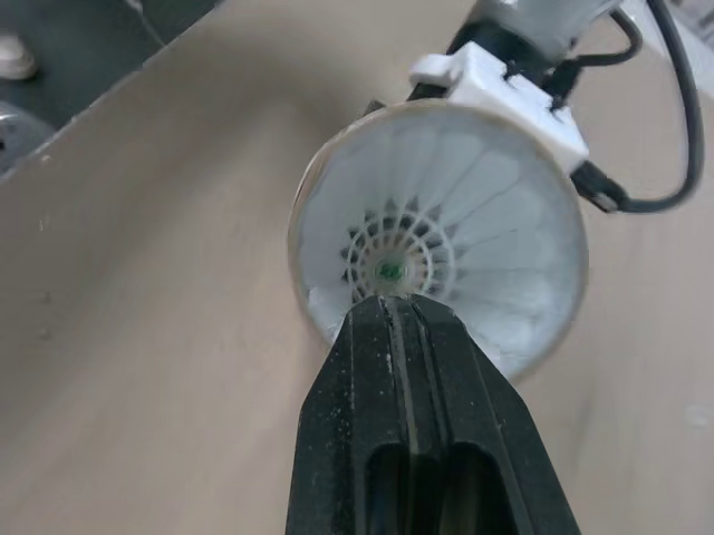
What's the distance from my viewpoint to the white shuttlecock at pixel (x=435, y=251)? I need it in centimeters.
Roughly 14 cm
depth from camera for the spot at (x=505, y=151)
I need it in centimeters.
Roughly 12 cm
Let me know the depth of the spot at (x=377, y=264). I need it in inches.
Roughly 5 in
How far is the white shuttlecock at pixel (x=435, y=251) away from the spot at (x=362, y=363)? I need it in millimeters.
Roughly 76 mm
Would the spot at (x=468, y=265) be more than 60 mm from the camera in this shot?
Yes
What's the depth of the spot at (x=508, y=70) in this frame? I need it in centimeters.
Roughly 17 cm
